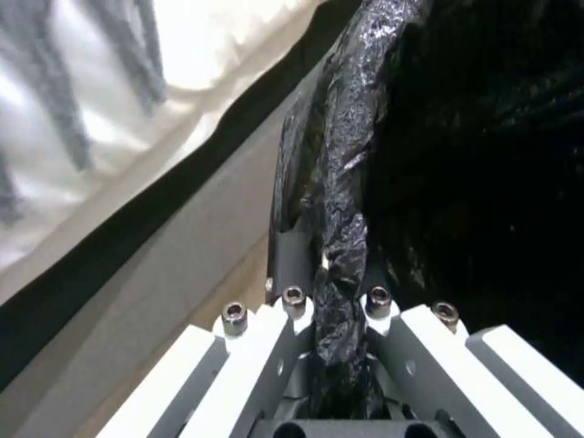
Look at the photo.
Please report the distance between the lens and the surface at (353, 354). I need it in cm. 9.1 centimeters
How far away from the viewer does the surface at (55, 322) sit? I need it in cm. 32.4 centimeters
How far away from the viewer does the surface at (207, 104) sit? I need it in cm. 34.6 centimeters
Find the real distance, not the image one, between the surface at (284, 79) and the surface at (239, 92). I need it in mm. 163 millimeters
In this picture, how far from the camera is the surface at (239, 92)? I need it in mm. 407 millimeters
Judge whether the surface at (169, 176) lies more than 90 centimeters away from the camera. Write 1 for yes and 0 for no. 0
